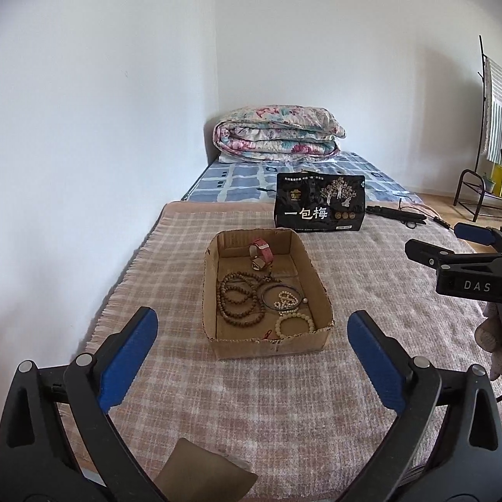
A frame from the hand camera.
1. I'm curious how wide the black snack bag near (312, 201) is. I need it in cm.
14 cm
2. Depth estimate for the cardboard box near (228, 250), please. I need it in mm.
501 mm
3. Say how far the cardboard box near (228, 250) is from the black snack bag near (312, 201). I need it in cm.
24 cm
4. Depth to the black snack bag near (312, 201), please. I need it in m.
0.57 m
